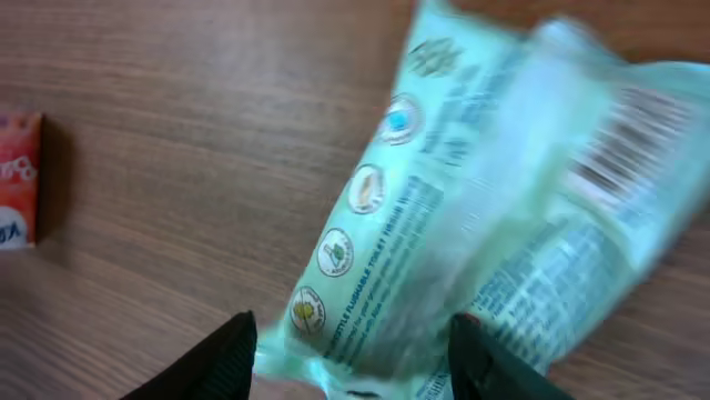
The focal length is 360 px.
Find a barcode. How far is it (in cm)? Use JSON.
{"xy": [622, 161], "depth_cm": 8.2}
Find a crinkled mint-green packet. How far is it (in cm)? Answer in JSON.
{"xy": [526, 190], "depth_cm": 9.0}
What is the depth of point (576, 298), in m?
0.088
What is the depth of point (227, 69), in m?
0.144
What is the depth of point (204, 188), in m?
0.151
